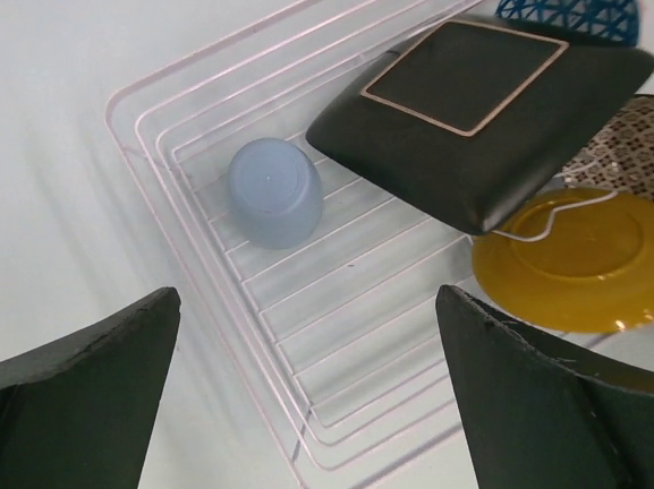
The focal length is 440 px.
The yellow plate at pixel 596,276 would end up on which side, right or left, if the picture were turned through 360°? right
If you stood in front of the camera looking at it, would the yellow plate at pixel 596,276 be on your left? yes
